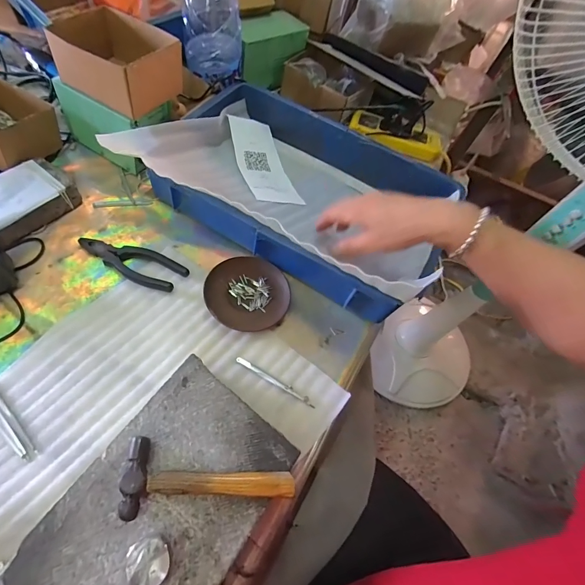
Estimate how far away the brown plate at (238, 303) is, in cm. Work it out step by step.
Edges: (203, 294), (291, 294)
Physical span parallel to the image plane ~ 12.2 cm
Span in the image = 291 - 203 = 88 px
Focal length ~ 340 px
Distance = focal length * physical span / span in the image = 340 * 12.2 / 88 = 47.1 cm
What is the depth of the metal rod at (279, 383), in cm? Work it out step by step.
Edges: (235, 358), (314, 405)
Physical span parallel to the image plane ~ 11.3 cm
Span in the image = sqrt((314 - 235)**2 + (405 - 358)**2) = 92 px
Distance = focal length * physical span / span in the image = 340 * 11.3 / 92 = 41.8 cm
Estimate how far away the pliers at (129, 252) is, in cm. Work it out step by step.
Edges: (78, 239), (188, 275)
Physical span parallel to the image plane ~ 16.5 cm
Span in the image = sqrt((188 - 78)**2 + (275 - 239)**2) = 116 px
Distance = focal length * physical span / span in the image = 340 * 16.5 / 116 = 48.4 cm
